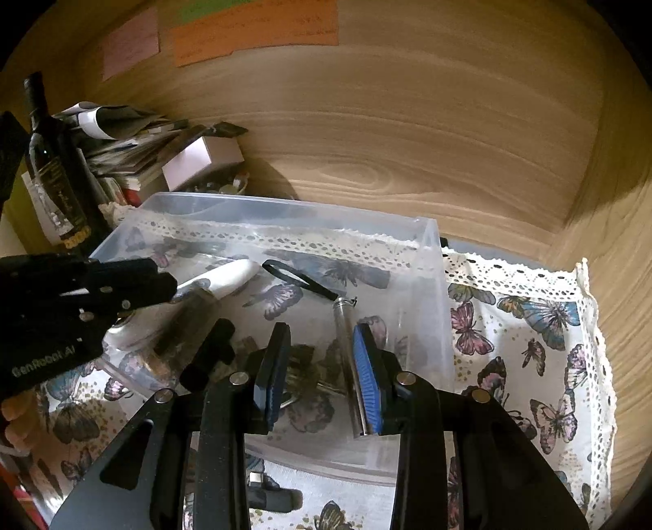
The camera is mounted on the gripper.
Estimate the camera's range to point x=153, y=106. 0.243 m
am i right that point x=494, y=275 is further from camera than the perforated ball @ x=302, y=367
Return a boolean. true
Is the metal tube @ x=344, y=322 nearer than 0.3 m to the camera or not? Return a boolean. true
Please report the distance between the lens and point x=267, y=79. 0.210 m
Would you say point x=363, y=445 sits under 0.061 m away from the camera? Return a boolean. false
